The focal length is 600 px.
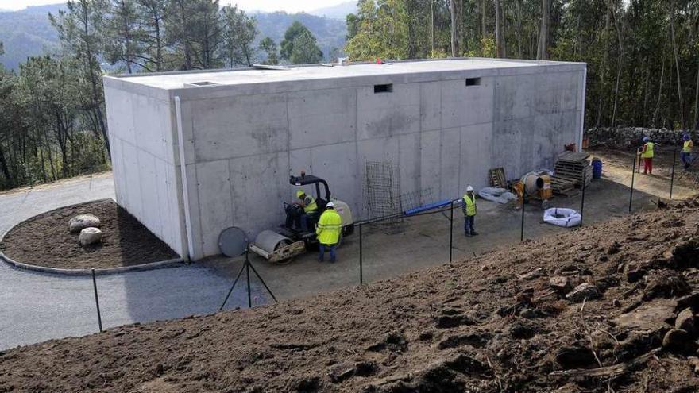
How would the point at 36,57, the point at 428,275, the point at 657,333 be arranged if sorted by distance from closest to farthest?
the point at 657,333
the point at 428,275
the point at 36,57

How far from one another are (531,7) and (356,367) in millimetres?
49346

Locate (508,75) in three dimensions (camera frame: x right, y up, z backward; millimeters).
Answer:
(6283, 4763, -23531)

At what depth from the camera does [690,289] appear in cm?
784

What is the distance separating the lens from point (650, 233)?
36.2 ft

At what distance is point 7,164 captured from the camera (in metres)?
51.1

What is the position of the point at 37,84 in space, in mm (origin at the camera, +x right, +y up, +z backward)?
(-23863, 8572, -45656)

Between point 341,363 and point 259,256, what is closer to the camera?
point 341,363

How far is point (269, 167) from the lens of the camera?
18.2 m

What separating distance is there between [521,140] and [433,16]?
3596cm

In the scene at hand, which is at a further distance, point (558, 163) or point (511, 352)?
point (558, 163)

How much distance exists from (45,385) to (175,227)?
29.6 ft

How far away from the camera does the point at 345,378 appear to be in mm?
7168

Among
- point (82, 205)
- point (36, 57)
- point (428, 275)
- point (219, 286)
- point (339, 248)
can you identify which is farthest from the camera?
point (36, 57)

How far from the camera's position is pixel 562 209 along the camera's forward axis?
20375mm

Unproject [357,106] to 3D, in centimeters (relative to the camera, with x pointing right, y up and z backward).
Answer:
(28, 298, -1978)

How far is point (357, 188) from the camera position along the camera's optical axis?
2034cm

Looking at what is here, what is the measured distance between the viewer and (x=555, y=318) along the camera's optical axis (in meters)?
7.92

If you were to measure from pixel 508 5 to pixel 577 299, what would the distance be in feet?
161

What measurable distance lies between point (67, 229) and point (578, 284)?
16.8 metres

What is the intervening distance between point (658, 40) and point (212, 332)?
36.3 meters

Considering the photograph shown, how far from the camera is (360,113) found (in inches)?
782
